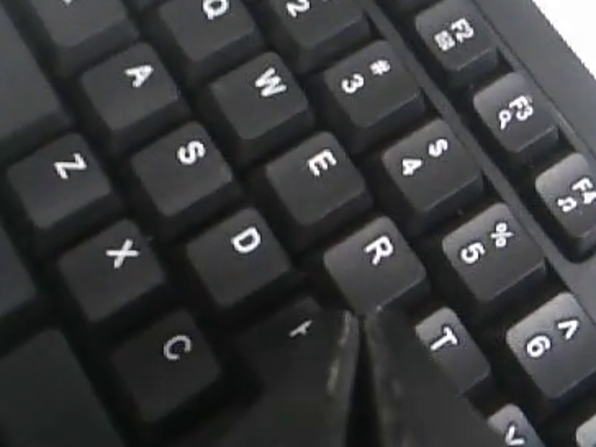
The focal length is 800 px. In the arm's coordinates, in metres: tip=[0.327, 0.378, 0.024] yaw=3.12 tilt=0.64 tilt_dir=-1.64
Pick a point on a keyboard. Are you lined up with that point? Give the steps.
Keyboard: at (189, 153)
Where the gripper would land if lowered vertically: (353, 413)
Gap right in the picture ≈ -0.030 m
Gap up in the picture ≈ 0.045 m
Picture right, in the arm's axes = (cos(yaw), sin(yaw)) = (cos(3.12), sin(3.12)) = (-1.000, 0.022)
Picture up, in the arm's axes = (-sin(yaw), cos(yaw)) = (-0.022, -1.000)
Move = gap right × picture right + gap up × picture up = -0.030 × (-1.000, 0.022) + 0.045 × (-0.022, -1.000) = (0.029, -0.046) m
Target = tip + move = (0.327, 0.378) + (0.029, -0.046) = (0.356, 0.332) m
Distance to move = √(0.029² + (-0.046)²) = 0.054 m
Lined up (within 0.02 m)? 0.054 ≥ 0.02, so no
